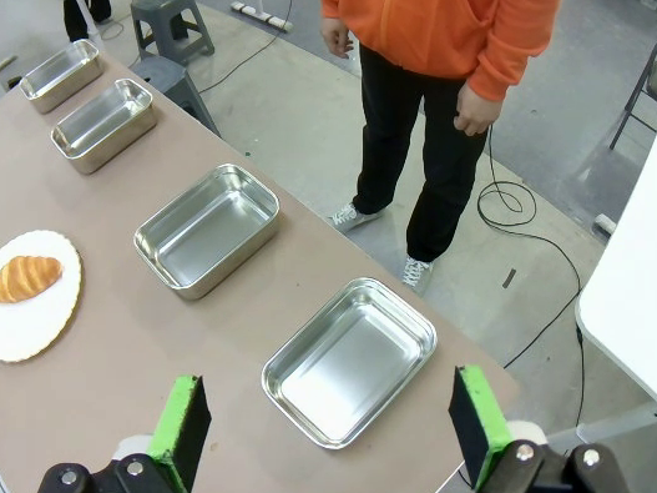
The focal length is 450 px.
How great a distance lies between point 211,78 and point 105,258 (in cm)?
187.0

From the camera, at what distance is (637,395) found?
131.6cm

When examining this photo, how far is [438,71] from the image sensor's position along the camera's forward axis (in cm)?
79.2

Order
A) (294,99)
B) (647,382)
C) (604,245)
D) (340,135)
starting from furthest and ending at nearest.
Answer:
(294,99), (340,135), (604,245), (647,382)

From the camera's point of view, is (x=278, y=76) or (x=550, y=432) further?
(x=278, y=76)

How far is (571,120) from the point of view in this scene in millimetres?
2006

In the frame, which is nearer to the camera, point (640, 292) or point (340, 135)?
point (640, 292)

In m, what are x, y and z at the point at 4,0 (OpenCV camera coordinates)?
(-3.294, -2.588, 3.254)

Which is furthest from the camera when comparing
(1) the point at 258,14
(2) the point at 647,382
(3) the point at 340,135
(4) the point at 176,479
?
(1) the point at 258,14

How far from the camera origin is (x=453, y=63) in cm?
75.8

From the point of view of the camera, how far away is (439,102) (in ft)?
3.17

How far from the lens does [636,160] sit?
1.87 m

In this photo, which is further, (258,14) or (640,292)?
(258,14)

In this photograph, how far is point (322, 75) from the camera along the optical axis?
2185 mm

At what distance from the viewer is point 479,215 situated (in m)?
1.73

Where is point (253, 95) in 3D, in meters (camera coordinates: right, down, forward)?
(-0.366, -0.753, 2.131)

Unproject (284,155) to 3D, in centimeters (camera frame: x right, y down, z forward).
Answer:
(-18.7, -39.6, 191.7)

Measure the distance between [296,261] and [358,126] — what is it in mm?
1506

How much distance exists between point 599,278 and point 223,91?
78.98 inches

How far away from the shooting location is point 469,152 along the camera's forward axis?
1.08 meters

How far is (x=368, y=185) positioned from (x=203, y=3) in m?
2.09

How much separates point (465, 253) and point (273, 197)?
47.32 inches

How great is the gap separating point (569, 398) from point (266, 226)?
1.32m
